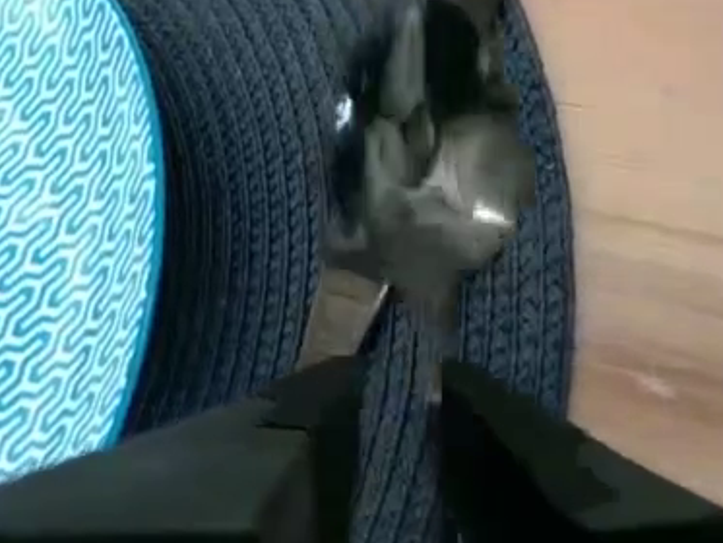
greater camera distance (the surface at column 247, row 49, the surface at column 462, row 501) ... The surface at column 247, row 49
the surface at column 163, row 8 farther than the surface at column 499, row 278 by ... 4.4 centimetres
